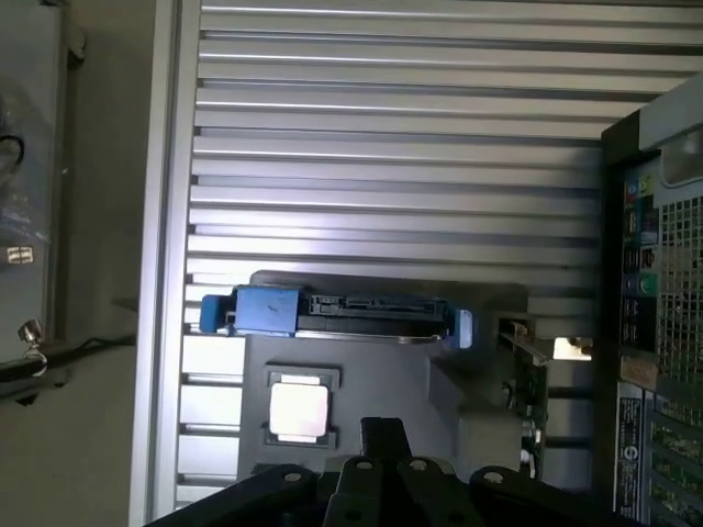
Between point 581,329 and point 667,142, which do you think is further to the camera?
point 581,329

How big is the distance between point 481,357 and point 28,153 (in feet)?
4.05

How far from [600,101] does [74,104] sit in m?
1.36

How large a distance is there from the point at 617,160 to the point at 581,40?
0.381ft

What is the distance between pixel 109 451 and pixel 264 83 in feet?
4.05

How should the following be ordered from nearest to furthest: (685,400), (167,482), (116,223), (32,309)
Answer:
(685,400)
(167,482)
(32,309)
(116,223)

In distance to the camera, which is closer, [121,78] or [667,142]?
[667,142]

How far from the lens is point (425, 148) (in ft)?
1.15

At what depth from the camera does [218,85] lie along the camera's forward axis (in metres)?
0.36

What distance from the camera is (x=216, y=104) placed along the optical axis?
355 mm

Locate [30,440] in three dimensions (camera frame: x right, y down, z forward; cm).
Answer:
(-90.4, 48.6, 120.7)

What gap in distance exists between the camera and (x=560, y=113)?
35.0 cm

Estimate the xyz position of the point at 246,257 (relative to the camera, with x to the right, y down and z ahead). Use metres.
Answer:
(-0.084, -0.009, 0.350)

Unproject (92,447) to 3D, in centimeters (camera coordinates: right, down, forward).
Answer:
(-72.3, 50.2, 120.0)

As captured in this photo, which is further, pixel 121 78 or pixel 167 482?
pixel 121 78

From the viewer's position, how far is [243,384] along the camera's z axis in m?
0.34

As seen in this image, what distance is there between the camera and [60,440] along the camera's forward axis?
3.950ft

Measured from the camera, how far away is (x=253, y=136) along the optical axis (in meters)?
0.35

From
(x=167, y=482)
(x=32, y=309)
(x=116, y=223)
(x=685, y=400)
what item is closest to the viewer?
(x=685, y=400)

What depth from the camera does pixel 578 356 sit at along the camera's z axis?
0.21 meters

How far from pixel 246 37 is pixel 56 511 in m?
1.42

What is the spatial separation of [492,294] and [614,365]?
103 mm

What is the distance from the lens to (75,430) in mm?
1203
